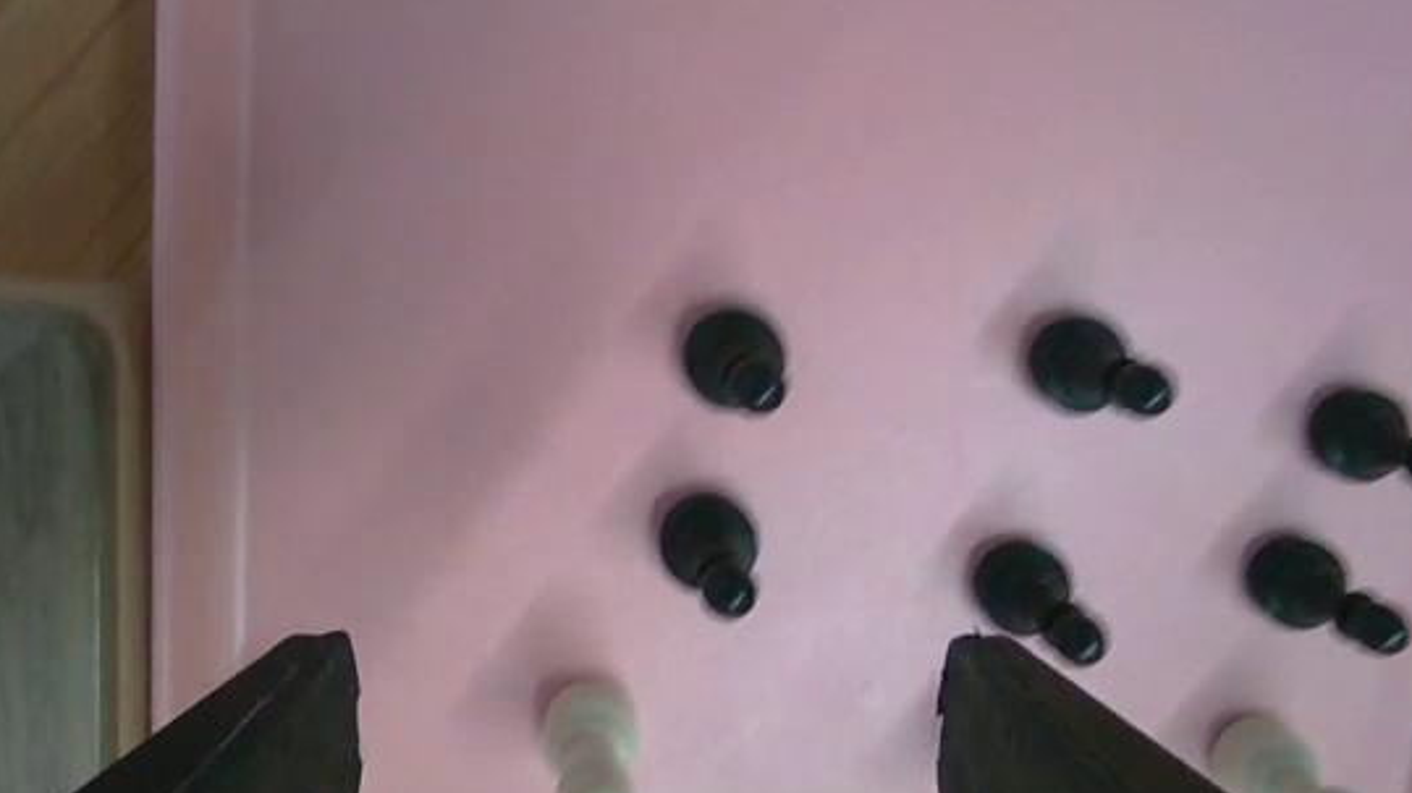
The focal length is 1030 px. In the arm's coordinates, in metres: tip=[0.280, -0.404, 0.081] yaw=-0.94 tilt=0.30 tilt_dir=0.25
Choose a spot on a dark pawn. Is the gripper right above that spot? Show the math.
Dark pawn: pixel (1363, 440)
Going straight down, the gripper lands at: (604, 487)
Offset right in the image: about 0.121 m
Offset up in the image: about 0.006 m
Image right, in the arm's axes = (cos(yaw), sin(yaw)) = (cos(-0.94), sin(-0.94)) = (0.590, -0.808)
Image up, in the arm's axes = (-sin(yaw), cos(yaw)) = (0.808, 0.590)
Move = offset right * image right + offset up * image up = 0.121 * (0.590, -0.808) + 0.006 * (0.808, 0.590) = (0.076, -0.094) m
Target = tip + move = (0.280, -0.404) + (0.076, -0.094) = (0.356, -0.498) m
Length of the move = sqrt(0.076^2 + (-0.094)^2) = 0.121 m
Lined up (within 0.02 m)? 0.121 >= 0.02, so no
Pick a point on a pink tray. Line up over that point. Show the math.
Pink tray: pixel (912, 24)
Going straight down, the gripper lands at: (604, 487)
Offset right in the image: about 0.046 m
Offset up in the image: about 0.070 m
Image right, in the arm's axes = (cos(yaw), sin(yaw)) = (cos(-0.94), sin(-0.94)) = (0.590, -0.808)
Image up, in the arm's axes = (-sin(yaw), cos(yaw)) = (0.808, 0.590)
Move = offset right * image right + offset up * image up = 0.046 * (0.590, -0.808) + 0.070 * (0.808, 0.590) = (0.084, 0.004) m
Target = tip + move = (0.280, -0.404) + (0.084, 0.004) = (0.364, -0.400) m
Length of the move = sqrt(0.084^2 + 0.004^2) = 0.084 m
Lined up already (within 0.02 m)? 0.084 >= 0.02, so no
